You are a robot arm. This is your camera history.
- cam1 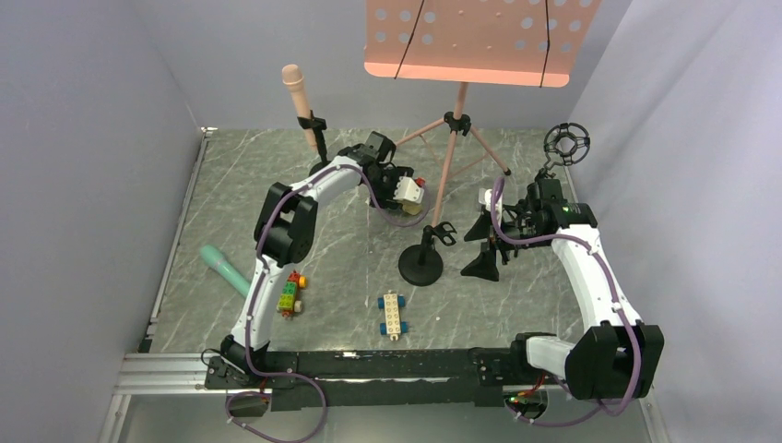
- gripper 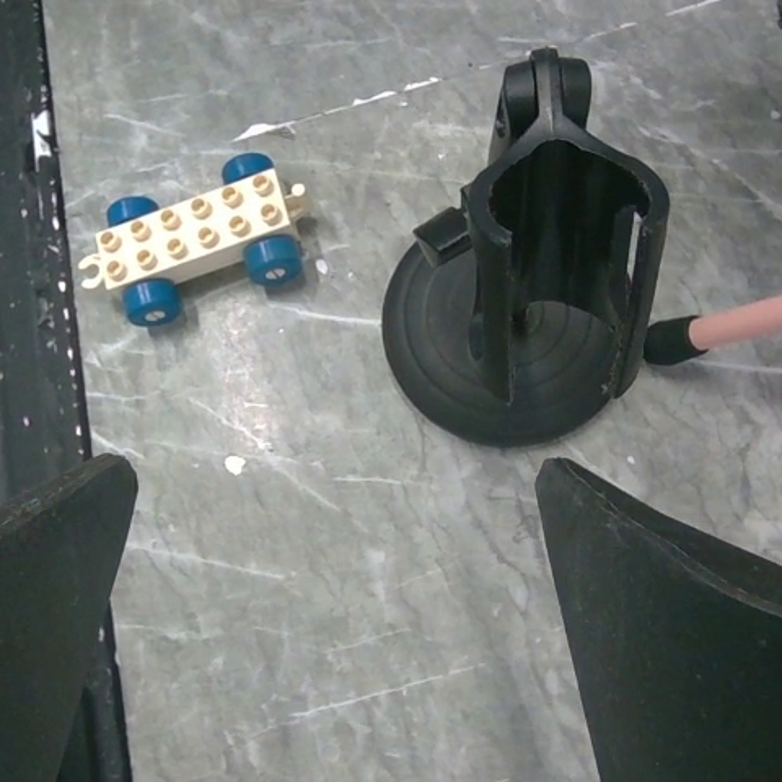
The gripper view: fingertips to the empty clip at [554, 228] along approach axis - 1.9 inches
